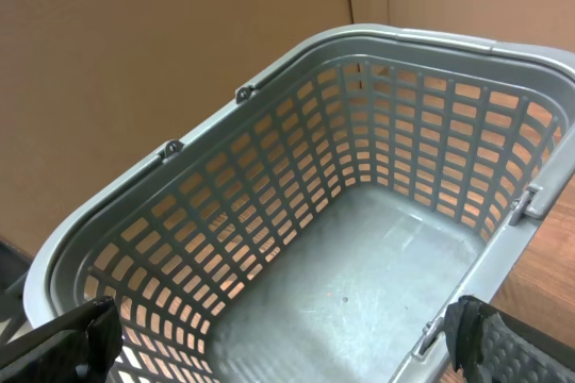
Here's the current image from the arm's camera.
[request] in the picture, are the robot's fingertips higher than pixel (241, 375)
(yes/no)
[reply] yes
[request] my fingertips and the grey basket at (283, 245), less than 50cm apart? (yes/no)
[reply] yes
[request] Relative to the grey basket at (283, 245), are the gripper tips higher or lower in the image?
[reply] lower
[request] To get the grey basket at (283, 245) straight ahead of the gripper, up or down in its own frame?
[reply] down
